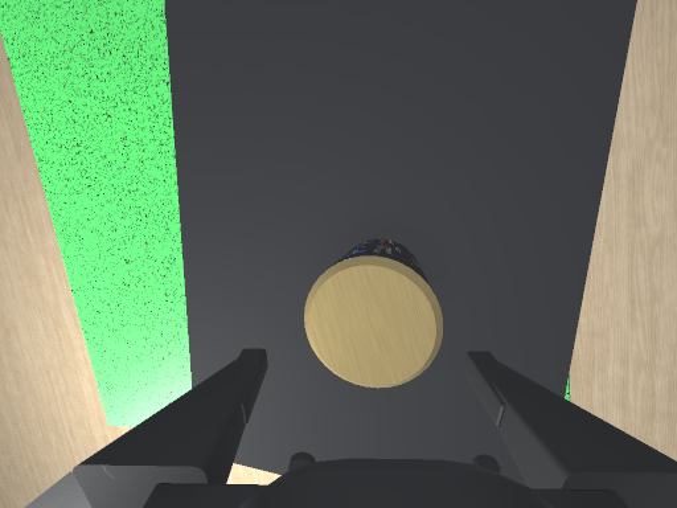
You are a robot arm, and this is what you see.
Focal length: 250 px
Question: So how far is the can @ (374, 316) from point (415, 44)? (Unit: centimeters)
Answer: 21.9 centimetres

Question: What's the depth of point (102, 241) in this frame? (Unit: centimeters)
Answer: 30.6 centimetres

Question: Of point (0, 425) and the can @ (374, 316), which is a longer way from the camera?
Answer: Point (0, 425)

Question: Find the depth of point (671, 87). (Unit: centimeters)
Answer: 67.4 centimetres

